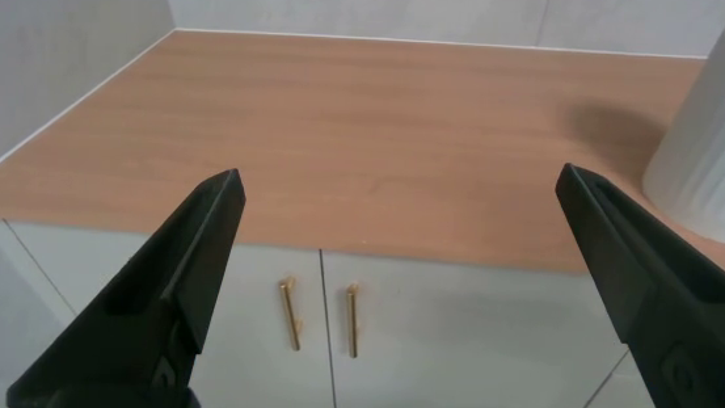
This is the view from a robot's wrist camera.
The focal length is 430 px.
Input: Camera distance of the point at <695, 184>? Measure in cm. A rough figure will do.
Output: Measured from the camera, the point at <695, 184> is 45 cm away.
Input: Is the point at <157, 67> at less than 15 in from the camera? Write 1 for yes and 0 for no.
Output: 0
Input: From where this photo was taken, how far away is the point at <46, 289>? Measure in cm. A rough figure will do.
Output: Relative to the camera, the point at <46, 289> sits at a depth of 60 cm.
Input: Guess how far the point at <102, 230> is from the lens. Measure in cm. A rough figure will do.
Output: Seen from the camera, the point at <102, 230> lies at a depth of 48 cm.
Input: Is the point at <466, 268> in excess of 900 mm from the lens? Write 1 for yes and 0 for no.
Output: 0
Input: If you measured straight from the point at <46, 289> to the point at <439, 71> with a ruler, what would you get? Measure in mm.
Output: The point at <439, 71> lies at a distance from the point at <46, 289> of about 713 mm.
